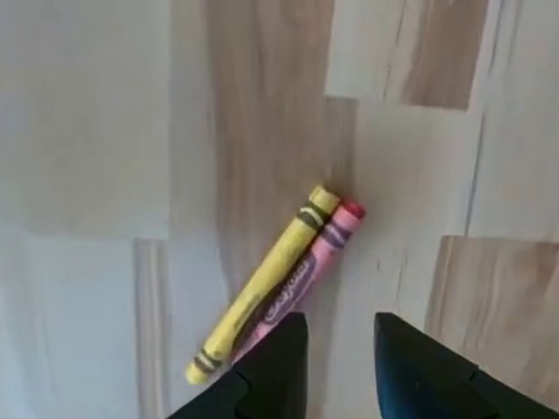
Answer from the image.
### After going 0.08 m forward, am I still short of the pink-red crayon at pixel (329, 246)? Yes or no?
No

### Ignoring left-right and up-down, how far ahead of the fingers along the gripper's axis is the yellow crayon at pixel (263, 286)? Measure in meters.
0.036 m

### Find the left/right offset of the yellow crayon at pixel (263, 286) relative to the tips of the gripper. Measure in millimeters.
23 mm left

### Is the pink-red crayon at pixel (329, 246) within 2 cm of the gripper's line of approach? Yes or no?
Yes

